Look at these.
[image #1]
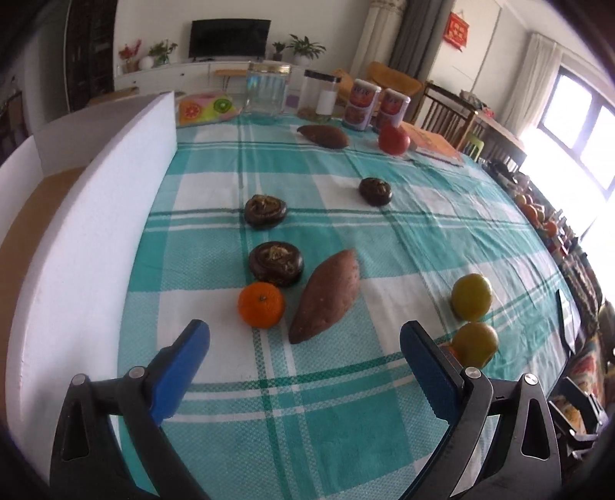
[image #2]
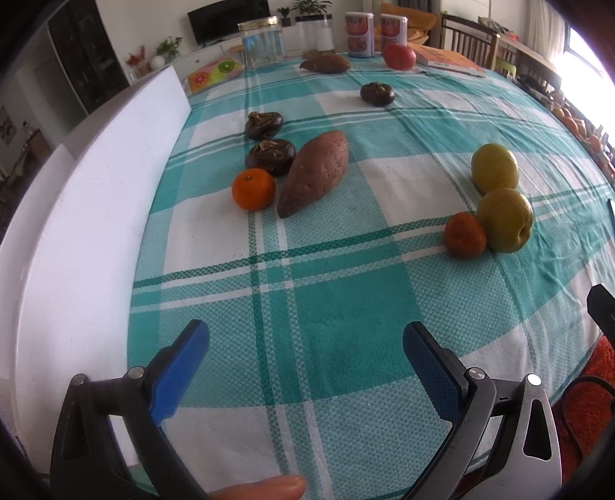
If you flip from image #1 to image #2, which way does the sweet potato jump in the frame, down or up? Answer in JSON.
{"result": "up"}

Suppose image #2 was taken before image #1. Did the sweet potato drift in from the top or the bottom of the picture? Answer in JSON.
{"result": "the top"}

